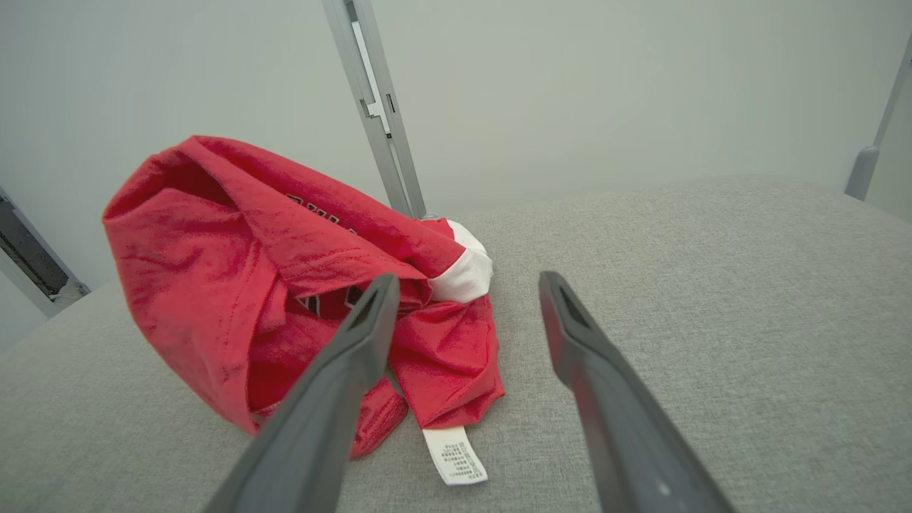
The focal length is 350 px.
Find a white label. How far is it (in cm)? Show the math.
Position in the image: (460, 469)
Edges: (434, 464), (471, 447)
Size in the image = √((471 - 434)² + (464 - 447)²) = 41 px
True size ≈ 2.2 cm
Depth = focal length × true size / size in the image = 350 × 2.2 / 41 = 18.8 cm
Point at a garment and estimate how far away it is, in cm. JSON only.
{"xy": [254, 244], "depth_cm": 18.4}
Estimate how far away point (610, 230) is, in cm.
34.9
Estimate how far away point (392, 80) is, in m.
0.665
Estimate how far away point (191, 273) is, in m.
0.176
